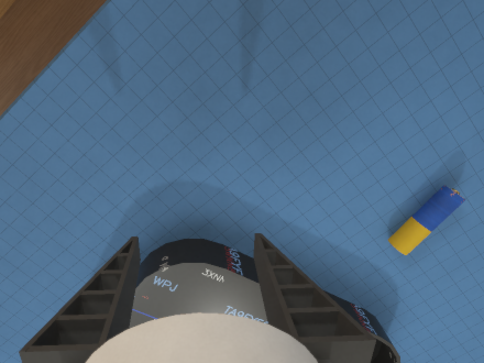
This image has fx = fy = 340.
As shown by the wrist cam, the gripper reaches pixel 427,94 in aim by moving up.
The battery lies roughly 14.9 centimeters from the fingertips.
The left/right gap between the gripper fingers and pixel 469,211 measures 18.3 centimeters right.
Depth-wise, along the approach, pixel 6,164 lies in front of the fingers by 4.6 centimeters.
